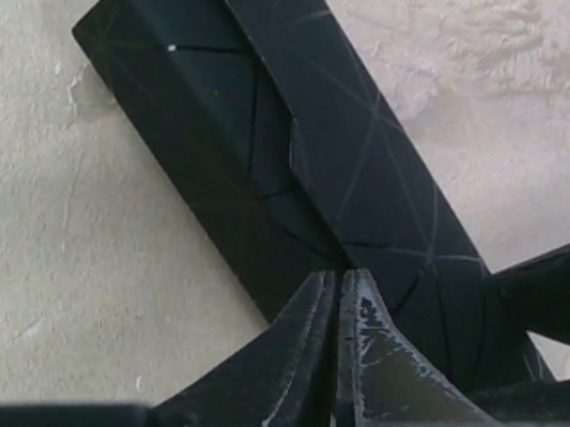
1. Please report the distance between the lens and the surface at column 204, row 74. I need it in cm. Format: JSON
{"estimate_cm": 16.2}
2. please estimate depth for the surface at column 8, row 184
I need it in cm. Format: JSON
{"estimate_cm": 17.0}
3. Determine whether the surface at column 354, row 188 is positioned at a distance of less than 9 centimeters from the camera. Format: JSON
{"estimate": false}
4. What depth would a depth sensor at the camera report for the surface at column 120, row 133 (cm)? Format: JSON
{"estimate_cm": 18.4}
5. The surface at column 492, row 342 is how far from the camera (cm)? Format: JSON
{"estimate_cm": 17.7}
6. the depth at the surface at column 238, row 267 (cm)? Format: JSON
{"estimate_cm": 18.3}
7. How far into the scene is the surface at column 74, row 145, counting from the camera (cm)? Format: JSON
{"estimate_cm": 17.8}
